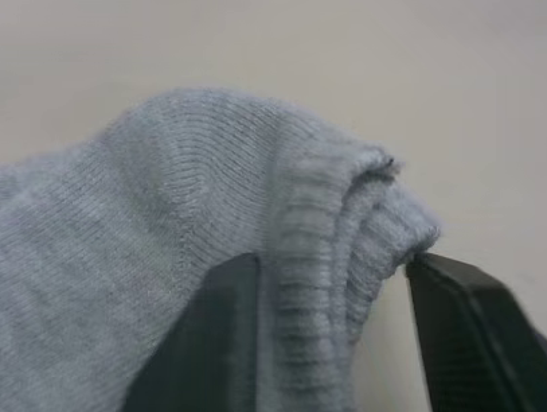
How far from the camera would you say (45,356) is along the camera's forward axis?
0.279 ft

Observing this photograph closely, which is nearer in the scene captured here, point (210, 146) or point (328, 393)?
point (328, 393)

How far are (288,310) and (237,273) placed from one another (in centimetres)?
1.6

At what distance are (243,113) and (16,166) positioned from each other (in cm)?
4.6

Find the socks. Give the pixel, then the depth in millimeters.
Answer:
(49, 309), 89 millimeters

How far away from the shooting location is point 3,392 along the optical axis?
3.20 inches

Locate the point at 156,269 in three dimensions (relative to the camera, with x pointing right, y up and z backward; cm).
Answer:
(-2.2, -1.2, -9.7)

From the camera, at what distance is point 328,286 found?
0.278 ft

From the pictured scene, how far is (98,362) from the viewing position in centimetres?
8.6

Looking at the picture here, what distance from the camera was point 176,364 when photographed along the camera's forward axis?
6.6cm

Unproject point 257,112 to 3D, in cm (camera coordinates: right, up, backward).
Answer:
(-0.3, 1.9, -10.6)

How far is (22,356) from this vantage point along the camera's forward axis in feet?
0.278

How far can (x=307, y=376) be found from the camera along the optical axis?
0.267ft

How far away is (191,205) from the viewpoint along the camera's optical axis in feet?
0.333

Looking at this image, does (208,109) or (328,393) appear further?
(208,109)

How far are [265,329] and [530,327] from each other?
4.0 cm
